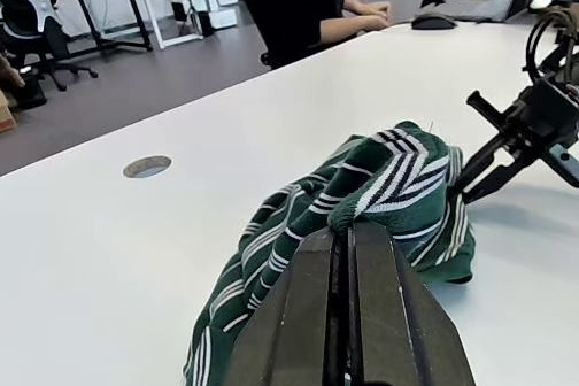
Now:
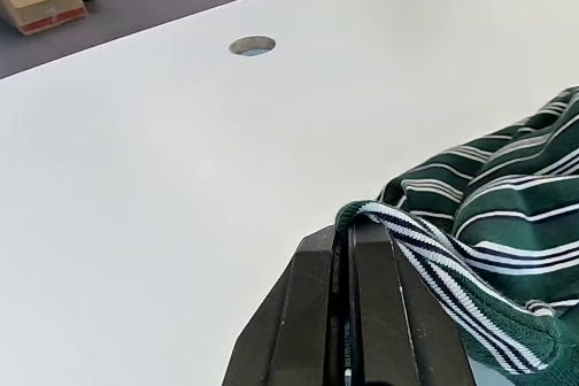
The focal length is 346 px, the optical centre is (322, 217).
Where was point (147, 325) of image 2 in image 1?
out of view
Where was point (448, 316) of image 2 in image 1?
on the gripper
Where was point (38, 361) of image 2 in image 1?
out of view
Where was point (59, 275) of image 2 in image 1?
out of view
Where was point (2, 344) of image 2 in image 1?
out of view
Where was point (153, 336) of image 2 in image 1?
out of view
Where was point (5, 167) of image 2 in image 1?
out of view
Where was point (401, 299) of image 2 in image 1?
on the gripper
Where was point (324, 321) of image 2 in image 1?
on the gripper
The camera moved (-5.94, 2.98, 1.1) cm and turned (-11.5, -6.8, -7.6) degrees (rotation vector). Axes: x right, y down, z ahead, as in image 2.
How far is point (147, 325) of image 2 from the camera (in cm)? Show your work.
In image 1: out of view, so can't triangulate
Estimated depth ≈ 18.8 cm
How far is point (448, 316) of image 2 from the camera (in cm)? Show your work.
In image 1: it moves with the camera, so can't triangulate
Estimated depth ≈ 6.2 cm
